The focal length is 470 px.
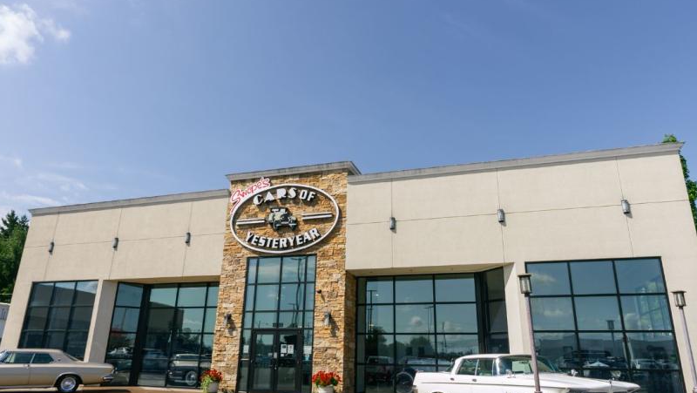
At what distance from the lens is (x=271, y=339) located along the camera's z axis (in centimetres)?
1859

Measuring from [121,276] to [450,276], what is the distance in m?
14.5

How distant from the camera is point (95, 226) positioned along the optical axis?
22.5m

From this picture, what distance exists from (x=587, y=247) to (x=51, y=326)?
23.0 metres

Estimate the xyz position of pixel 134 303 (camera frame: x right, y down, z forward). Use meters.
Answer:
(-9.97, 5.03, 22.12)

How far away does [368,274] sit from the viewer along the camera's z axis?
19.0 metres

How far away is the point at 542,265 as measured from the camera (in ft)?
53.1

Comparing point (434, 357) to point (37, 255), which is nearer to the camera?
point (434, 357)

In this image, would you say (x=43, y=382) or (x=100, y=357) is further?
(x=100, y=357)

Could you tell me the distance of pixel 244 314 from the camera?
754 inches

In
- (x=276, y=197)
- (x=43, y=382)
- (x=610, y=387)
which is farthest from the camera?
(x=276, y=197)

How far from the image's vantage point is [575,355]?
15188 millimetres

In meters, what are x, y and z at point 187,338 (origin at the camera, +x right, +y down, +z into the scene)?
(-7.12, 6.34, 20.99)

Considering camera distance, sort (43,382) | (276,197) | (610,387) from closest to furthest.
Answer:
1. (610,387)
2. (43,382)
3. (276,197)

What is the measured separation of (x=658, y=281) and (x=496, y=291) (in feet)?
16.8

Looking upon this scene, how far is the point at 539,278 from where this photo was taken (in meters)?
16.1

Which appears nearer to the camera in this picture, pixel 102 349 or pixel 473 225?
pixel 473 225

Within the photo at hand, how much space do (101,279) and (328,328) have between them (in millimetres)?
11140

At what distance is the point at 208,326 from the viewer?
2078 cm

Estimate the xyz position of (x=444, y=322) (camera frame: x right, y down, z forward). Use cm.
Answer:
(370, 484, 1787)

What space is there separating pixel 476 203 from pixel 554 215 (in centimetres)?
272

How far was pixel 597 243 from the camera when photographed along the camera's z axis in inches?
620

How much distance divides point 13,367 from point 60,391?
1.77 meters
